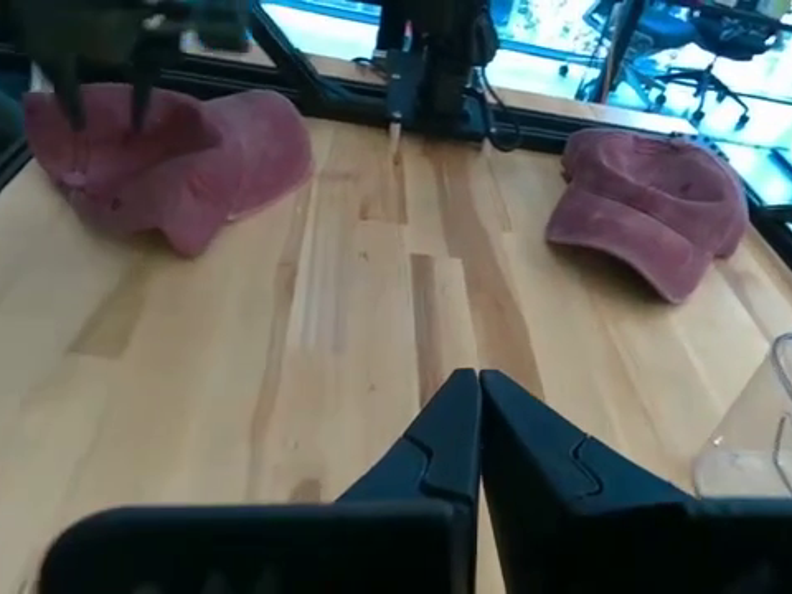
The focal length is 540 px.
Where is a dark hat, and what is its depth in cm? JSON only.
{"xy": [652, 203], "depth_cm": 49.2}
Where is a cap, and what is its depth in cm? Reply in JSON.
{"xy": [183, 175], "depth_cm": 39.2}
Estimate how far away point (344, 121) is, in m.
0.605
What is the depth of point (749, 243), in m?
0.588
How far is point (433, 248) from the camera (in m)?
0.464
